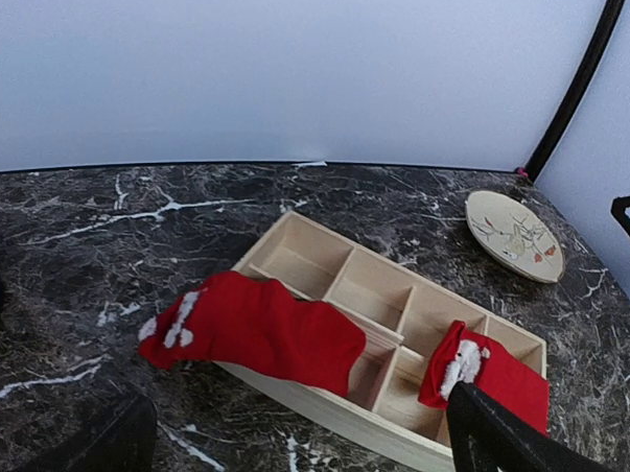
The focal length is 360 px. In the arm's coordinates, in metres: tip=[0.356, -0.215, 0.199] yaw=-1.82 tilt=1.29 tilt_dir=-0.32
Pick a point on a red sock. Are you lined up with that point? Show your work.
Red sock: at (243, 321)
Spot straight below the gripper: below the image
Gap right in the image: about -0.014 m
Gap up in the image: about 0.110 m
Image right, in the arm's axes = (cos(yaw), sin(yaw)) = (cos(-1.82), sin(-1.82)) = (-0.247, -0.969)
Image up, in the arm's axes = (-sin(yaw), cos(yaw)) = (0.969, -0.247)
Move = gap right * image right + gap up * image up = -0.014 * (-0.247, -0.969) + 0.110 * (0.969, -0.247) = (0.110, -0.014) m
New position = tip + move = (0.356, -0.215) + (0.110, -0.014) = (0.466, -0.229) m
Length of the move = sqrt(0.110^2 + (-0.014)^2) = 0.111 m
Lined up (within 0.02 m)? 0.111 >= 0.02, so no
